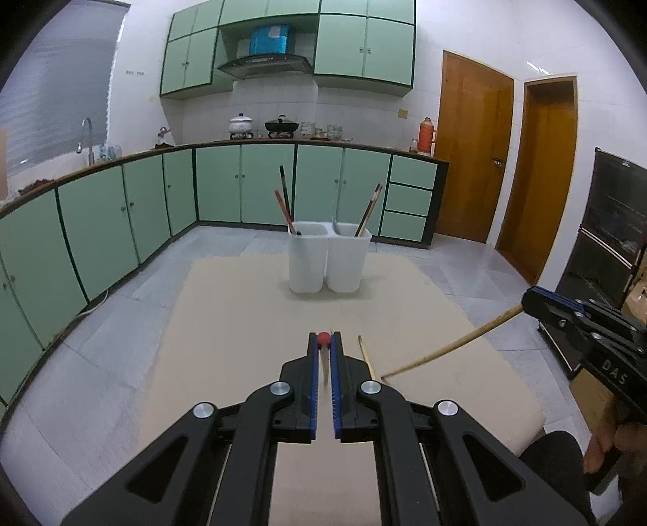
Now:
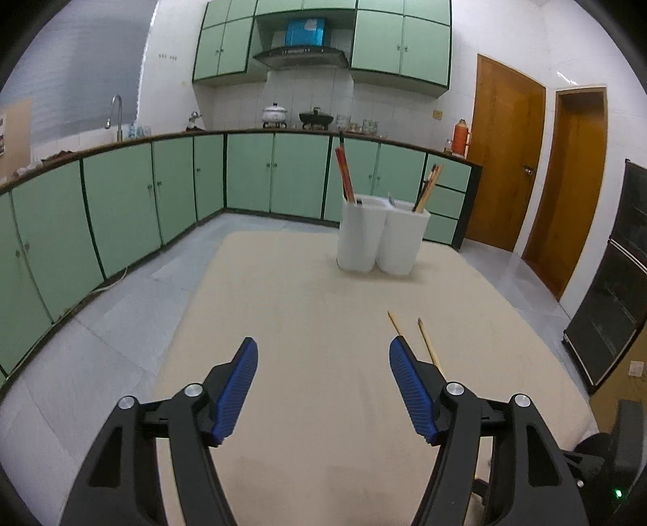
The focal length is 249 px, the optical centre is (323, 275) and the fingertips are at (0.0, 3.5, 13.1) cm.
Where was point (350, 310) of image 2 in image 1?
[297, 332]
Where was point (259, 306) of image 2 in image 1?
[220, 335]
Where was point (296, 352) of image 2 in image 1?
[250, 375]
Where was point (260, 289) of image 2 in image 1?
[221, 318]
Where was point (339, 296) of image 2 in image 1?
[289, 319]
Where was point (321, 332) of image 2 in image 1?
[271, 355]
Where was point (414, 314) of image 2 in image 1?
[356, 330]
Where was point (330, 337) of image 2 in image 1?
[278, 358]
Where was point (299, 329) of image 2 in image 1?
[253, 353]
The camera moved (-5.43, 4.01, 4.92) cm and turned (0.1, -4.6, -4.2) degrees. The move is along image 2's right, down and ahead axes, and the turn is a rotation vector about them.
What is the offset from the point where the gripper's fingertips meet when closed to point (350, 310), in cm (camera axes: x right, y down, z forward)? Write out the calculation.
In image 1: (297, 332)
Lens distortion: small
With the camera's turn undone = (297, 332) rotated by (-0.1, 4.6, 4.2) degrees = (313, 331)
Disparity in x = 313 - 350 = -37 px
Pixels from centre = 313 - 323 = -10 px
Depth = (focal length · move right - pixels from centre · move ahead) / disparity = (249 · (-5.43) - (-10) · 4.92) / (-37) = (-1352.07 - (-49.2)) / (-37) = -1302.87 / (-37) = 35.2 cm
Right of the camera = (x - centre x) · depth / focal length = (350 - 323) · 35.2 / 249 = 3.8 cm
Down from the camera = (y - centre y) · depth / focal length = (310 - 275) · 35.2 / 249 = 4.9 cm
Offset = (right, down, depth) - fingertips = (3.8, 4.9, 35.2) - (0.0, 3.5, 13.1) = (3.8, 1.4, 22.1) cm
Between the fingers? no
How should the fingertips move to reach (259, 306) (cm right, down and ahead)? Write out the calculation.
In image 1: (220, 335)
Lens distortion: too large to triangulate
Depth ≈ 32.7 cm
Right of the camera ≈ -8.6 cm
Down from the camera ≈ 4.2 cm
Offset = (right, down, depth) - fingertips = (-8.6, 4.2, 32.7) - (0.0, 3.5, 13.1) = (-8.6, 0.7, 19.6) cm
Between the fingers? no
